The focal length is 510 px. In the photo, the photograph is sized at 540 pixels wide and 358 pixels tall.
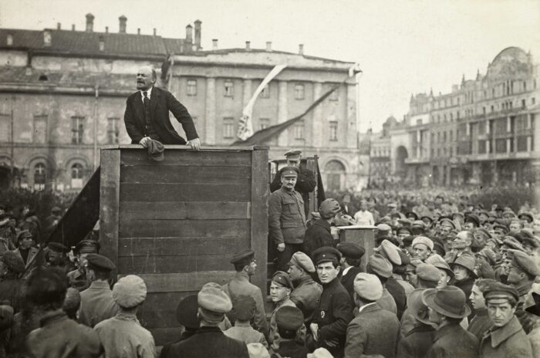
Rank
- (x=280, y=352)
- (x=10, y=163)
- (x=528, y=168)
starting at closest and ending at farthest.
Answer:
(x=280, y=352) < (x=10, y=163) < (x=528, y=168)

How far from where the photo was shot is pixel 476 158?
209 ft

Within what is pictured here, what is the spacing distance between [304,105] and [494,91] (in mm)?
27962

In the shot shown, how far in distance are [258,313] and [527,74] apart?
46.4 meters

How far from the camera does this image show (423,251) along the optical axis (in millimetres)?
6863

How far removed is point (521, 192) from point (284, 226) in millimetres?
22040

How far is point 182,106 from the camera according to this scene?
5.78 metres

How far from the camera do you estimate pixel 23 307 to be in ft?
14.0

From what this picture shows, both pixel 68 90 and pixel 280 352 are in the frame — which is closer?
pixel 280 352

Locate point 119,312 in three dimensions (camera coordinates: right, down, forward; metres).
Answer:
(-1.16, 1.04, 3.92)

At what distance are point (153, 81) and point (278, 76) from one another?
38033mm

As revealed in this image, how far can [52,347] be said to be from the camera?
10.9 ft

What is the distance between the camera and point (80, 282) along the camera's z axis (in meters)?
5.80

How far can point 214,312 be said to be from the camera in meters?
3.74

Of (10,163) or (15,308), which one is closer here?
(15,308)

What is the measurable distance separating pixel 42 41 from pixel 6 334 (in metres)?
50.9

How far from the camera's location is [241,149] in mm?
5320

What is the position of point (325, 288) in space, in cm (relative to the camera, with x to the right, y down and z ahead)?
(55, 110, 508)

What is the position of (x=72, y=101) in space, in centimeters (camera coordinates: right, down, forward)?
(-1661, -651, 4256)

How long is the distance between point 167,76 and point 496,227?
36.8 m

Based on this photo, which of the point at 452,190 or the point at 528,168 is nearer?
the point at 452,190

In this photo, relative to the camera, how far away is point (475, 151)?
63.7 meters

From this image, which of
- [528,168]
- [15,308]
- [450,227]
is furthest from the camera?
[528,168]
